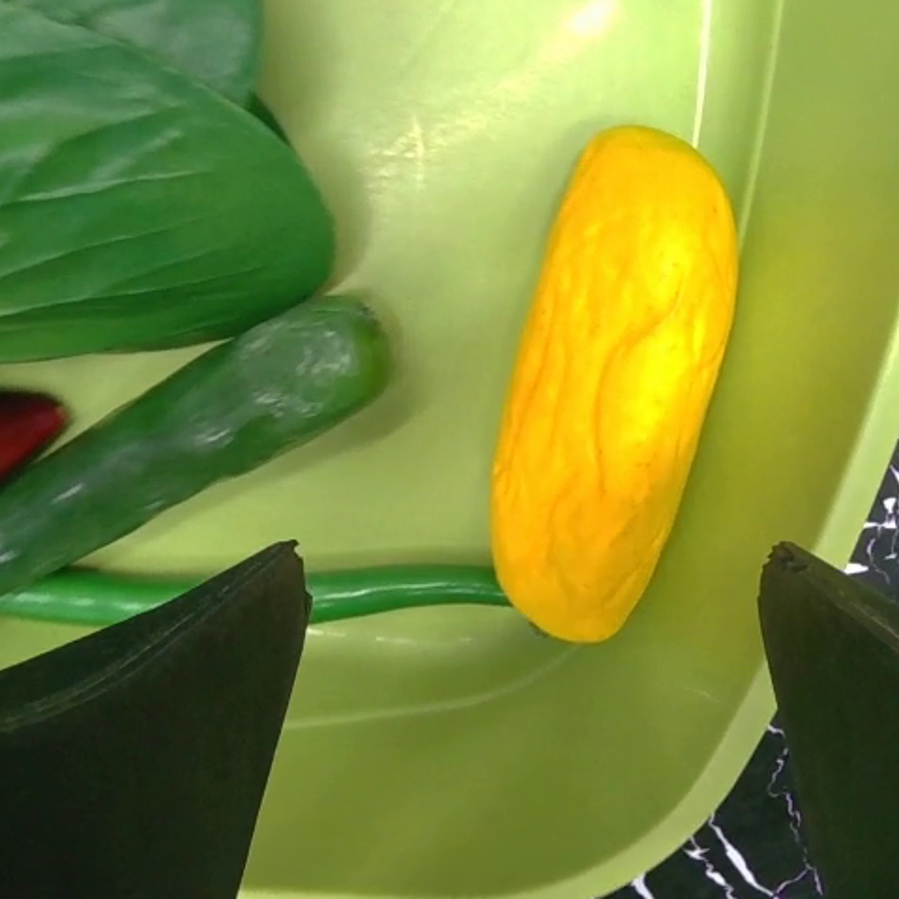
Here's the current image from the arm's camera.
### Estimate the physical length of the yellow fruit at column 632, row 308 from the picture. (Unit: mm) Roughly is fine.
about 118 mm

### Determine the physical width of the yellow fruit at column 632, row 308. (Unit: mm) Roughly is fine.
about 45 mm

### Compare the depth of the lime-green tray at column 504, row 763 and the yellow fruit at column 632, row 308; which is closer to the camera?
the yellow fruit

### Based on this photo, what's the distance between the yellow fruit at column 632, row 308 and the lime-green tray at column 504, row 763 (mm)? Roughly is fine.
about 119 mm

